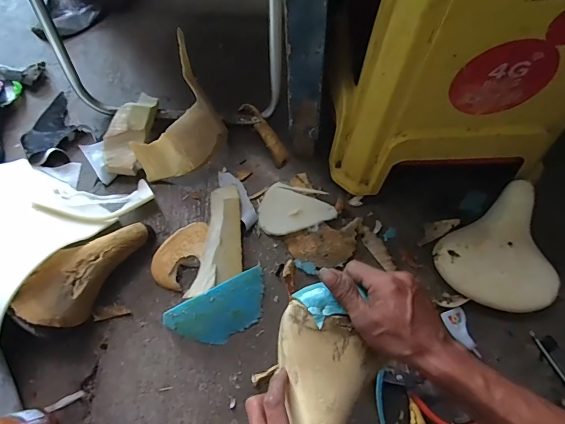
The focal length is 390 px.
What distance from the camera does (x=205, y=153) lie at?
0.719 metres

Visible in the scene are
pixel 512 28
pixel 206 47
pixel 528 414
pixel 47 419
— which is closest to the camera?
pixel 528 414

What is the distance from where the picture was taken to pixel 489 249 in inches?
24.80

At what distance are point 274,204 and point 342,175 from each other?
0.452 ft

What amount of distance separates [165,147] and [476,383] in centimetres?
58.4

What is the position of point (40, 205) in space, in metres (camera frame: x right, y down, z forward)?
(-0.428, -0.011, 0.662)

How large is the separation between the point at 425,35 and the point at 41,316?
0.630 meters

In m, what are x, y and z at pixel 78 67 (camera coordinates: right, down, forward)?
(-0.466, -0.329, 0.858)

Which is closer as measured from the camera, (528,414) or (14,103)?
(528,414)

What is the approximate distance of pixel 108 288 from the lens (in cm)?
66.4

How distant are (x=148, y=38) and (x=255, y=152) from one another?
407mm

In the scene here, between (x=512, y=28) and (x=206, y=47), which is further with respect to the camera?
(x=206, y=47)

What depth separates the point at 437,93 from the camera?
51.7cm

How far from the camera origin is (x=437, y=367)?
371 mm

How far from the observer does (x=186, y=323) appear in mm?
616

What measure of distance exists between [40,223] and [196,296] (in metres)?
0.307

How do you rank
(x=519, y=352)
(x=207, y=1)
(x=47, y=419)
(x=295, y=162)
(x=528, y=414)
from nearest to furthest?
(x=528, y=414), (x=47, y=419), (x=519, y=352), (x=295, y=162), (x=207, y=1)

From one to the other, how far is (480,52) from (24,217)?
28.89 inches

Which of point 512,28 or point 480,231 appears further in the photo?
point 480,231

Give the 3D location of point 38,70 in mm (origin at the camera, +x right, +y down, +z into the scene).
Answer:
(-552, -319, 848)

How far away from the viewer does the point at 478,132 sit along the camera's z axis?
1.888ft

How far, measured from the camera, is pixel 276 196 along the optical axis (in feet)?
2.329

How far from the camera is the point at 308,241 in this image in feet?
2.251
